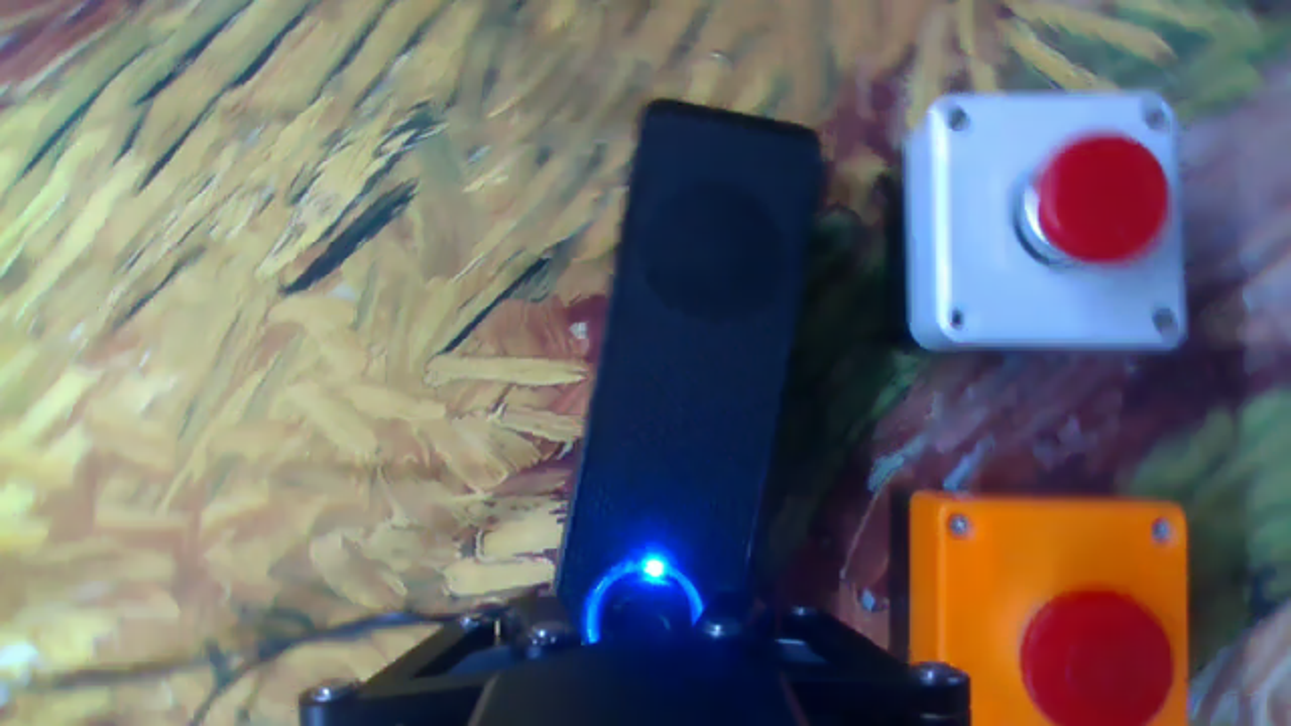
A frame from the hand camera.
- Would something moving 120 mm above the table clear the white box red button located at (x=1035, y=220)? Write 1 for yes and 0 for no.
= 1
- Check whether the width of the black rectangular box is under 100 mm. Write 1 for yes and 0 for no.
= 1
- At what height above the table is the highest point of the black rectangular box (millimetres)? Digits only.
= 57
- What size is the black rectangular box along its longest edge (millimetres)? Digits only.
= 133
